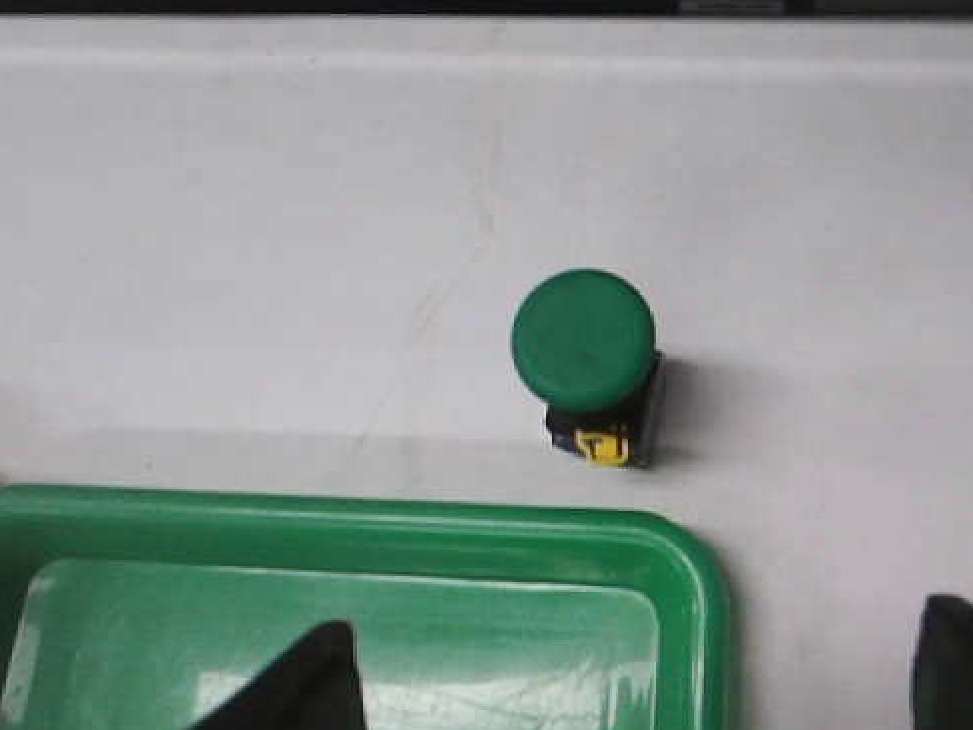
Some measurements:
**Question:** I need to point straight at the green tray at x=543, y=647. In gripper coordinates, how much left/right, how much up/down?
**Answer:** left by 3.1 centimeters; down by 10.6 centimeters

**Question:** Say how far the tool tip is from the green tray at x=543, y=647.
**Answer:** 20.0 centimeters

